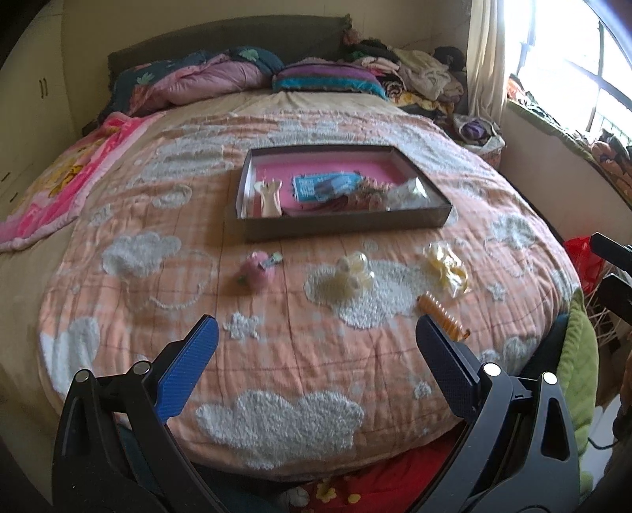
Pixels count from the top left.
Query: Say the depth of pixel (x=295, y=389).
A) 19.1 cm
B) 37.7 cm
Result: A
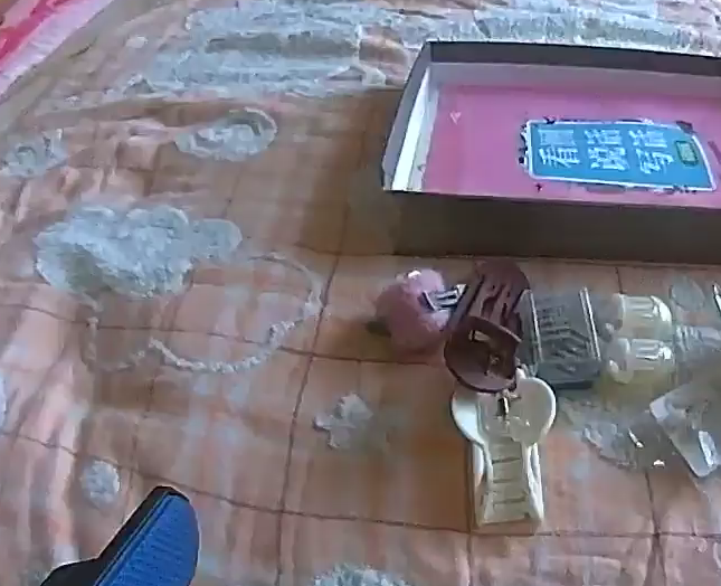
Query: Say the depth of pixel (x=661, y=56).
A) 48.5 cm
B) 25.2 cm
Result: A
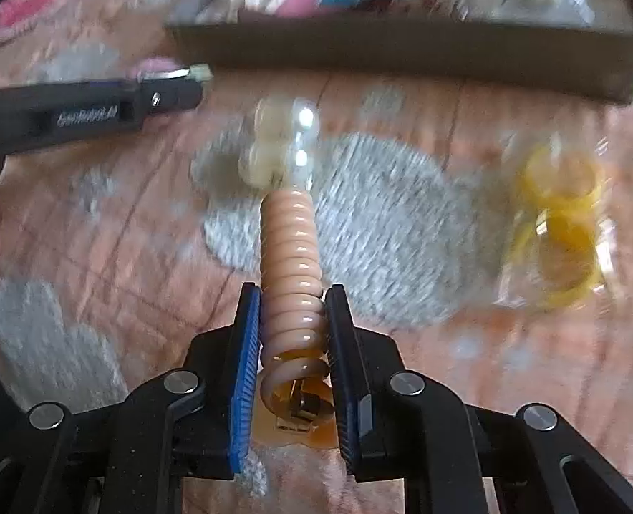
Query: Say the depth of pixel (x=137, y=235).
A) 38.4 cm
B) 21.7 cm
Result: B
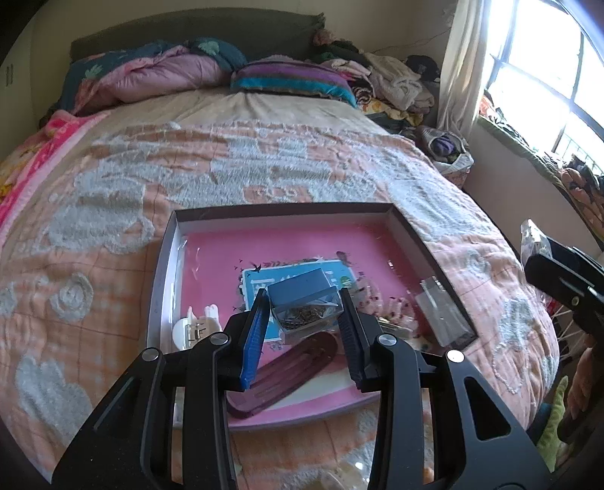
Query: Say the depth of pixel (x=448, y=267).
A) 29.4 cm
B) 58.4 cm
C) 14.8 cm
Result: A
